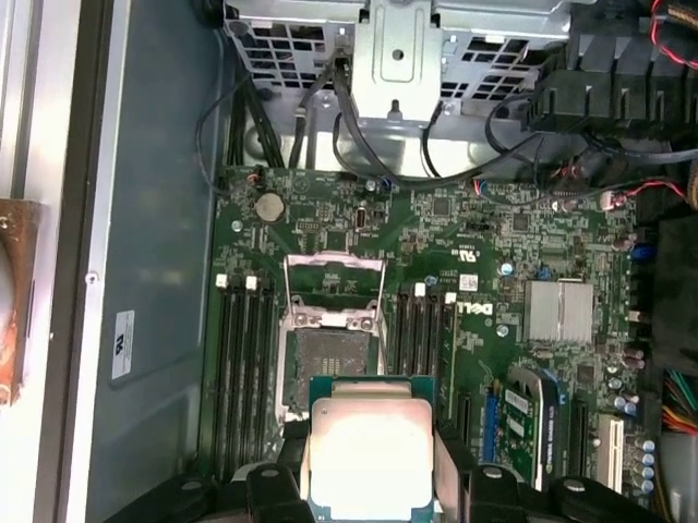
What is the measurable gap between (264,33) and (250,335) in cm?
19.4

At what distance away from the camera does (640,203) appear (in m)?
0.306

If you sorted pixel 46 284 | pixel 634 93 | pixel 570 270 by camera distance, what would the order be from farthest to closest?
pixel 46 284 > pixel 570 270 > pixel 634 93

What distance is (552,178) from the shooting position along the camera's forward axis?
31.0 centimetres

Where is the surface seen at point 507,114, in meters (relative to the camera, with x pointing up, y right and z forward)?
(0.116, 0.124, 0.331)

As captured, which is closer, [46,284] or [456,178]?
[456,178]

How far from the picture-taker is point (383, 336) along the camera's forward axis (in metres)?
0.302

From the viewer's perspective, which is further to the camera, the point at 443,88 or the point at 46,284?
the point at 46,284

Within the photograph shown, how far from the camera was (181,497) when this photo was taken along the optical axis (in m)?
0.097

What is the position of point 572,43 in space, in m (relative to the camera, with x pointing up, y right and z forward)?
(0.123, 0.124, 0.237)

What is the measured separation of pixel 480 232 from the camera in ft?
1.020

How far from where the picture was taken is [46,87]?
340 millimetres

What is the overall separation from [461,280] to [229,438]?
0.199m

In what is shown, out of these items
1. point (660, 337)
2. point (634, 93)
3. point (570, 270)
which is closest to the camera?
point (634, 93)

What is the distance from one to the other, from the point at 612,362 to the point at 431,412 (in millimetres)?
225

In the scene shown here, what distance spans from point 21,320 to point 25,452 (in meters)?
0.101

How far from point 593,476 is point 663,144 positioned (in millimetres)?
233

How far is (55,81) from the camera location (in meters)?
0.341

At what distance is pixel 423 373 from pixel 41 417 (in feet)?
0.729

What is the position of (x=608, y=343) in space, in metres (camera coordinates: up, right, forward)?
(-0.056, 0.187, 0.308)

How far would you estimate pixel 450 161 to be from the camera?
0.327 meters

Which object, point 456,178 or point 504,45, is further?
point 456,178

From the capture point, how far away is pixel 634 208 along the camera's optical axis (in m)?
0.312
